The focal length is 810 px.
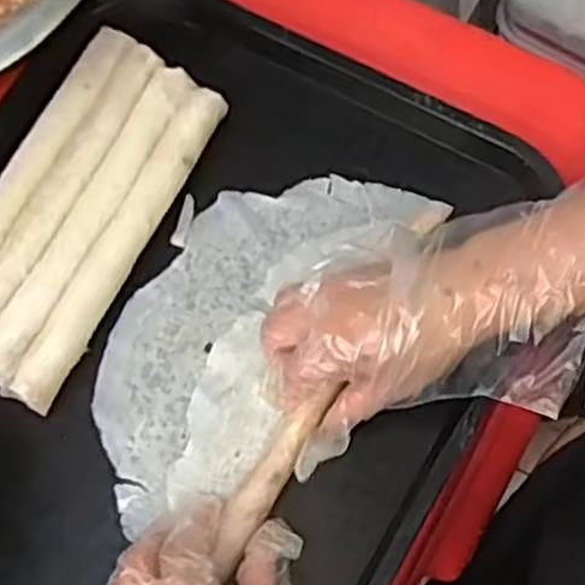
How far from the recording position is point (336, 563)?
418mm

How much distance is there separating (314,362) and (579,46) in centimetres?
46.6

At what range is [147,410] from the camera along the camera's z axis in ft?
1.546

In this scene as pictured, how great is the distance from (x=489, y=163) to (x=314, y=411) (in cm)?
18.5

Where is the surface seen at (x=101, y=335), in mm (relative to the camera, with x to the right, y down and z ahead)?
(-107, 28, 492)

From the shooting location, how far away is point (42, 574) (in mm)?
454

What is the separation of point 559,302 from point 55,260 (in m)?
0.287

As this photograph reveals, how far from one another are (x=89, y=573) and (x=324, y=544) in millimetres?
130

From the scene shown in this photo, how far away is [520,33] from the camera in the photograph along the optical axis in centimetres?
74.5

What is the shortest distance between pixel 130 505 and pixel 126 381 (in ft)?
0.233

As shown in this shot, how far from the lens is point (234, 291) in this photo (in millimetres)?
494

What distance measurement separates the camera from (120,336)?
19.31 inches

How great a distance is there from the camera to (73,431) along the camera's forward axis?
1.563ft

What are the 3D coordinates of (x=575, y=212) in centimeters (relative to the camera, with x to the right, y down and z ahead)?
(13.1, -3.7, 36.7)

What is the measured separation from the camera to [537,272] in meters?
0.362

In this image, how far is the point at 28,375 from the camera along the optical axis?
46.6 cm

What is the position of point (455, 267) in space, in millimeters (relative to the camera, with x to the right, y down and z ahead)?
(80, -12, 392)

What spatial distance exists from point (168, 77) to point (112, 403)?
0.202m

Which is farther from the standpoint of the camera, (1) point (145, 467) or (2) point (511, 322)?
(1) point (145, 467)
